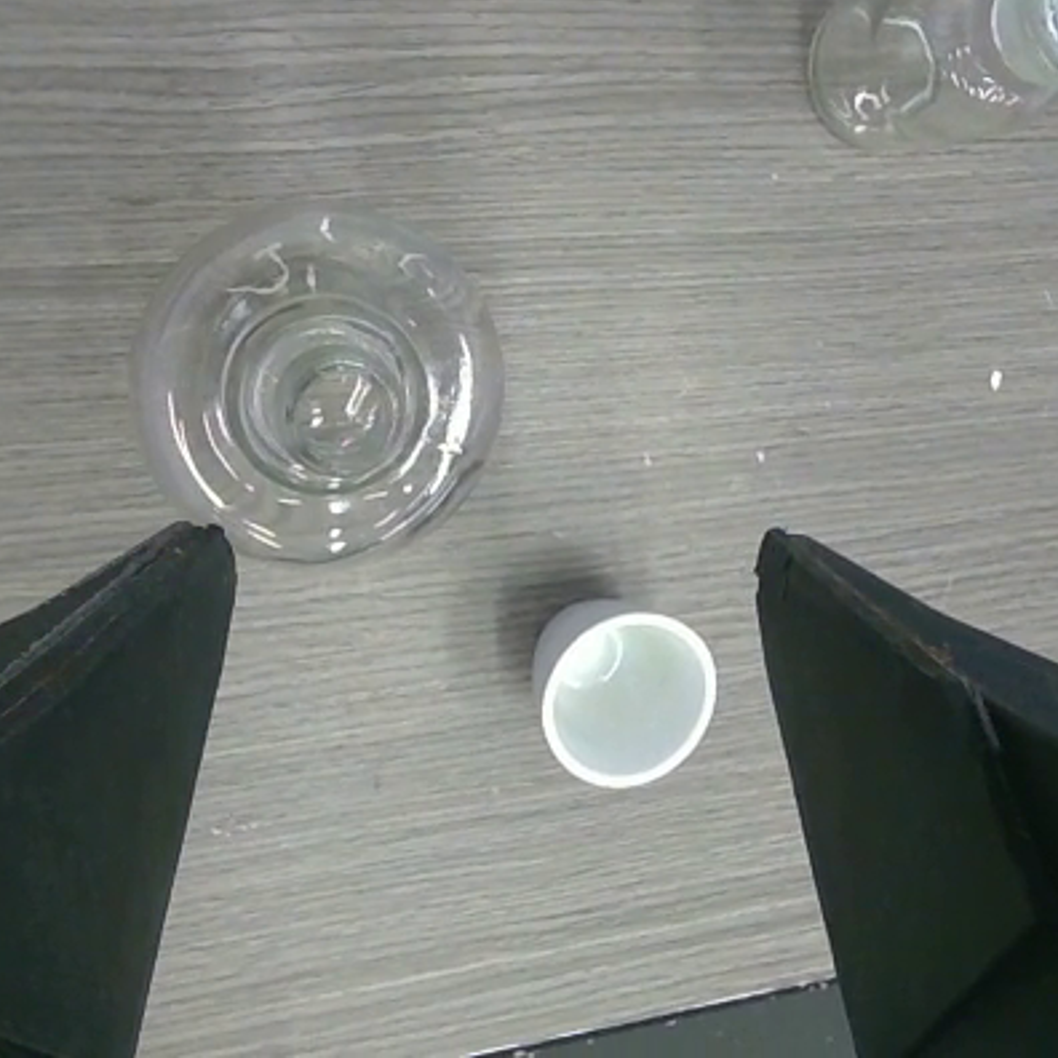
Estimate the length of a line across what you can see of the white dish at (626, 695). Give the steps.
True span ≈ 4.5 cm
Edges: (590, 784), (647, 612)
Span in pixels = √((647 - 590)² + (784 - 612)²) = 181 px
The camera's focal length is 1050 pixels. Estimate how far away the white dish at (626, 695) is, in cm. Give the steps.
Distance = focal length × true span / span in pixels = 1050 × 4.5 / 181 = 26.1 cm
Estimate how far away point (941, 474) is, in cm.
31.7
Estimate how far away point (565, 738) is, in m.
0.258
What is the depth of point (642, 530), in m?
0.295
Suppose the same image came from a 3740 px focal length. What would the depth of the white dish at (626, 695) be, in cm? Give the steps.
Distance = focal length × true span / span in pixels = 3740 × 4.5 / 181 = 93.0 cm
